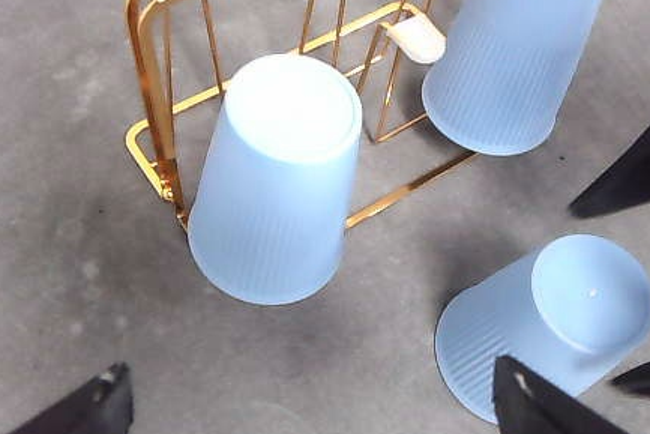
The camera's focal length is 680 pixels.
Question: State whether the blue ribbed cup located at x=494, y=92 appears left or right of the gripper.
A. right
B. left
Answer: A

Question: What advance is still needed to bring the fingertips level with the blue ribbed cup located at x=494, y=92?
A. 7 in
B. 11 in
C. 5 in
D. 4 in
Answer: B

